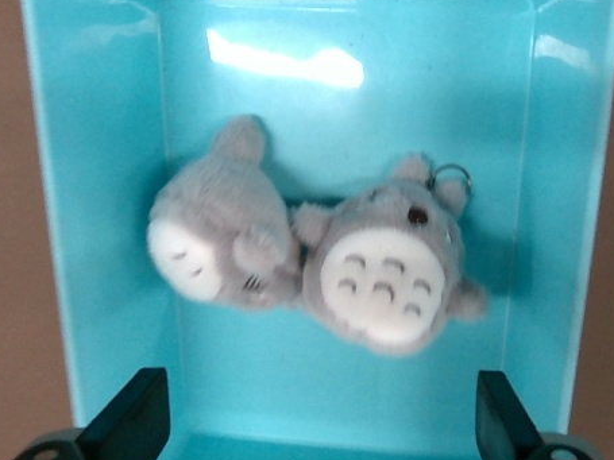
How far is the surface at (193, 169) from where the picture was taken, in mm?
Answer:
Somewhere near 279 mm.
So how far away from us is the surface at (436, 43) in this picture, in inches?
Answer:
Somewhere near 11.3 in.
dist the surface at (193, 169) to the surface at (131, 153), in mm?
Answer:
46 mm or so.
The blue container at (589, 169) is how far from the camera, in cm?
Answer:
It's 20.7 cm away.
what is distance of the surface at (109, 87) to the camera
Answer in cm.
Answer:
Somewhere near 27.7 cm.
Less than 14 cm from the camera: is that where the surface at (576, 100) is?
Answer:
No.
